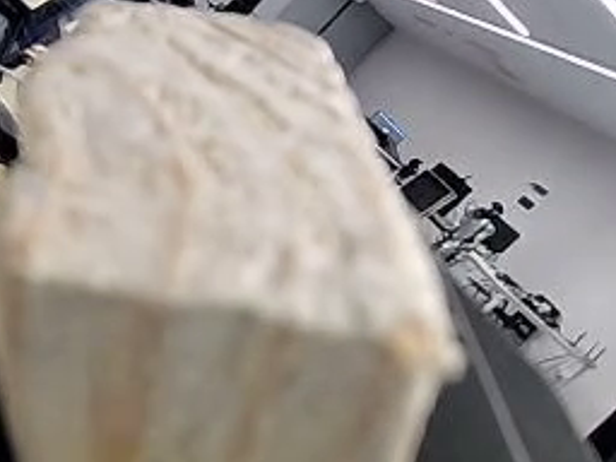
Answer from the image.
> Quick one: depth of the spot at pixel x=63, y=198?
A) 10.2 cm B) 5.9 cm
B)
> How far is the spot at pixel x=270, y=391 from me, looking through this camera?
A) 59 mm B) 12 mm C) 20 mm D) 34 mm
A)
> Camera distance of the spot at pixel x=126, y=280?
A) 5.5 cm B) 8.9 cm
A)
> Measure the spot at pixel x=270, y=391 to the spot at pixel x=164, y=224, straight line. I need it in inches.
0.6 in
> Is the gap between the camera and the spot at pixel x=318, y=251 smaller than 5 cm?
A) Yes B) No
B)
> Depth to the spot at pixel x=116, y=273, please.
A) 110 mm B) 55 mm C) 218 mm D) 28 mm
B)
